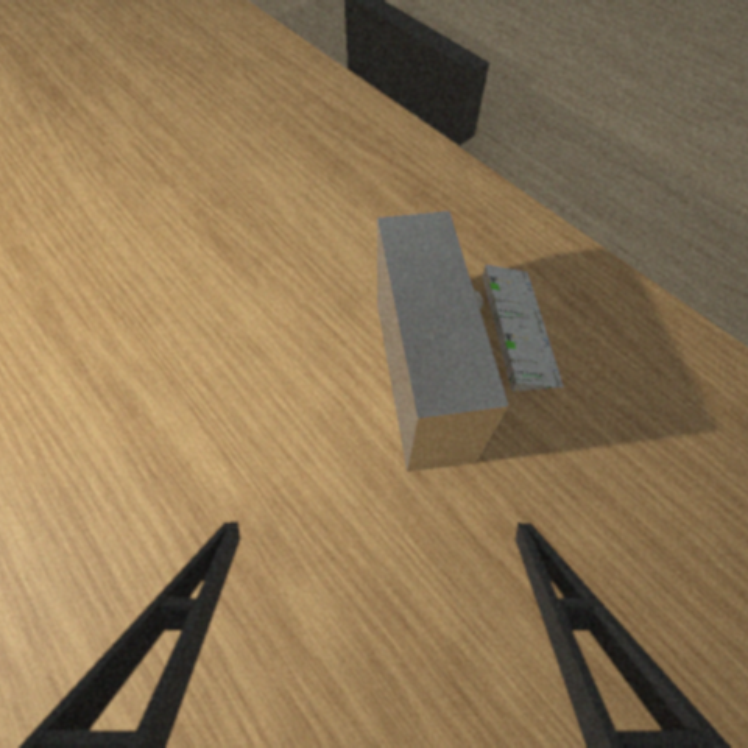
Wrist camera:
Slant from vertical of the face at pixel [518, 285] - 70°
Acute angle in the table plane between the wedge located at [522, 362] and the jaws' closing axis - 84°
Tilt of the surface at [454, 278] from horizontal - 0°
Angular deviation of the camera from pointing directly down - 29°
